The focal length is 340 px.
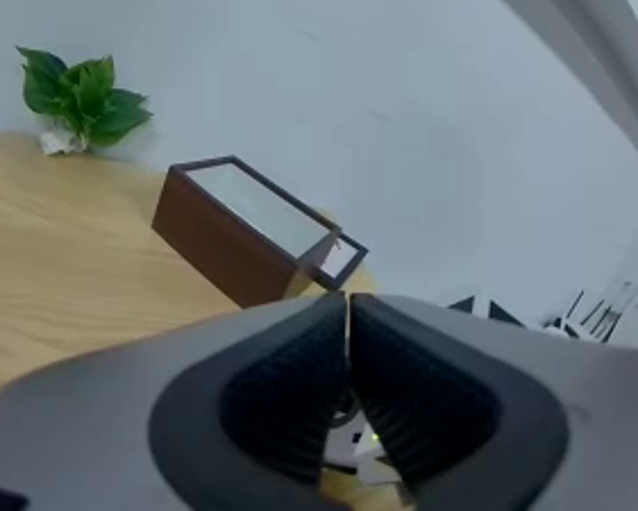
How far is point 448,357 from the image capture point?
7.7 cm

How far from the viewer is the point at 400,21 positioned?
507mm

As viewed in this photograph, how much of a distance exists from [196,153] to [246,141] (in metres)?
0.090

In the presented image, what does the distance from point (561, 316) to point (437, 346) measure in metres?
2.198

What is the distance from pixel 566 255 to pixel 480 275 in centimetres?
59.4

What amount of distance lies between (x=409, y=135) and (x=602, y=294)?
2.103 m

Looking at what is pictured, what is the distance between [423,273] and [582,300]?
4.817 feet

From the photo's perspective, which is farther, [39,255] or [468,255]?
[468,255]

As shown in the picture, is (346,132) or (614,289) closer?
(346,132)

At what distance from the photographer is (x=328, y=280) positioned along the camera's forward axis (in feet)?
1.711

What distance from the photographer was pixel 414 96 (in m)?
0.621

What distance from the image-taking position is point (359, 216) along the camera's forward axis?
2.551 feet

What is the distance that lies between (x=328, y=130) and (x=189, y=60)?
0.280 metres

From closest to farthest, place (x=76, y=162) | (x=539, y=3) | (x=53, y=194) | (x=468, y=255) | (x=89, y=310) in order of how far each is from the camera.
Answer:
(x=89, y=310) → (x=53, y=194) → (x=76, y=162) → (x=539, y=3) → (x=468, y=255)

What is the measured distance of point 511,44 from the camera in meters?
0.609

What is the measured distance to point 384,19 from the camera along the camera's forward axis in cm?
49.8

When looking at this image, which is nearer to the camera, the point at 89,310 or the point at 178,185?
the point at 89,310

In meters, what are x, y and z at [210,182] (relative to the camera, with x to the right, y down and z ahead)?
(-0.155, -0.096, 0.473)

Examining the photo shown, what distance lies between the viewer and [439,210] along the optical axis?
0.856 meters

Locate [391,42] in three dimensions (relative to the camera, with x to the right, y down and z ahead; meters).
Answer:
(0.133, -0.383, 0.531)

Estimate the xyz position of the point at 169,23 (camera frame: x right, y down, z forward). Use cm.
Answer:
(-23.8, -32.7, 41.3)

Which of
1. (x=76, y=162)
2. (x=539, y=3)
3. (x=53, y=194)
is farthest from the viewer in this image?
(x=539, y=3)

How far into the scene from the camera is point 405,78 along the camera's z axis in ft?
1.930
